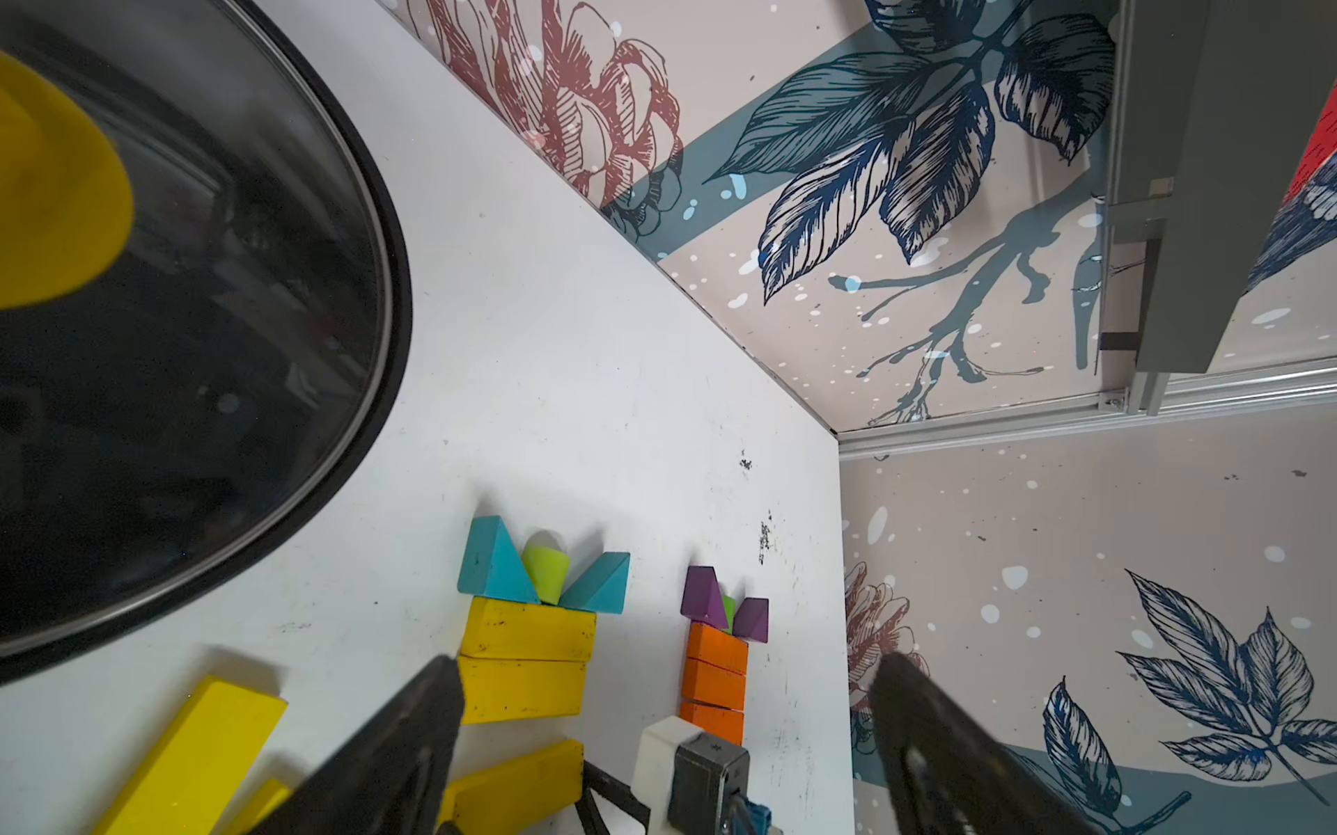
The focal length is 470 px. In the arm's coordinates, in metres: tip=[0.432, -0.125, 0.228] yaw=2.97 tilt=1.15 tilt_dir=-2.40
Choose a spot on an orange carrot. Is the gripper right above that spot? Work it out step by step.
Orange carrot: at (713, 676)
Spot straight below the gripper: (295, 625)
Gap right in the picture ~ 0.328 m
Gap up in the picture ~ -0.060 m
Picture right, in the arm's axes = (cos(yaw), sin(yaw)) = (cos(2.97), sin(2.97)) = (-0.985, 0.171)
Picture up, in the arm's axes = (-sin(yaw), cos(yaw)) = (-0.171, -0.985)
Move = gap right * picture right + gap up * picture up = 0.328 * (-0.985, 0.171) + (-0.060) * (-0.171, -0.985) = (-0.313, 0.115) m
New position = tip + move = (0.432, -0.125) + (-0.313, 0.115) = (0.119, -0.010) m
Distance to move = sqrt((-0.313)**2 + 0.115**2) = 0.333 m
Lined up (within 0.02 m)? 0.333 >= 0.02, so no
